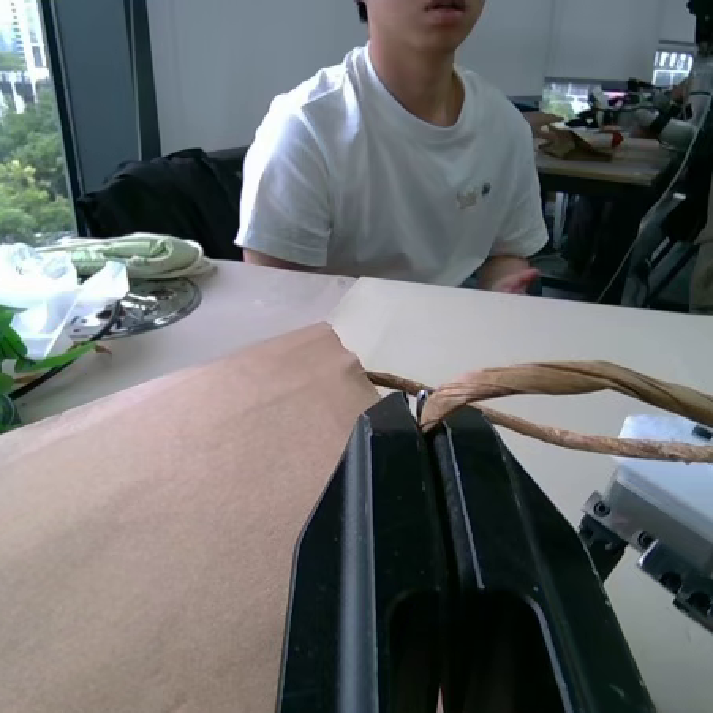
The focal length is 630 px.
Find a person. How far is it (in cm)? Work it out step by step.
Pixel: (397, 158)
Opposite edges: (261, 122), (533, 150)
Size in the image = sqrt((533 - 261)^2 + (150 - 122)^2) = 273 px
Physical size ≈ 39.5 cm
Distance = focal length * physical size / size in the image = 630 * 39.5 / 273 = 91.2 cm
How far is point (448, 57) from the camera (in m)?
0.81
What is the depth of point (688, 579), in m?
0.16
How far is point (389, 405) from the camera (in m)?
0.08
